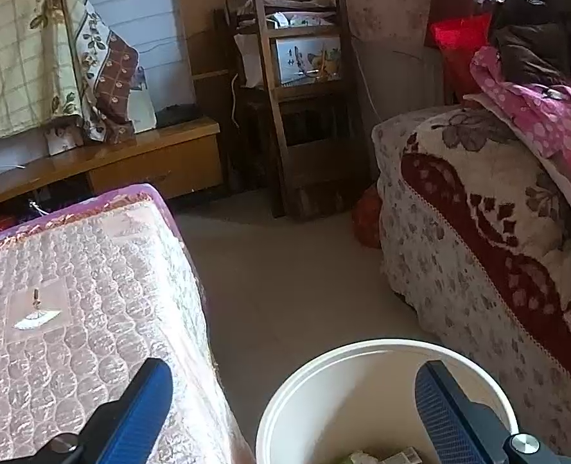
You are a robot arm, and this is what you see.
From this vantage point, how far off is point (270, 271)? roughly 1.28 metres
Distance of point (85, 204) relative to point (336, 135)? roughly 1.09 metres
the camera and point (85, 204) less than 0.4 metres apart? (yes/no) no
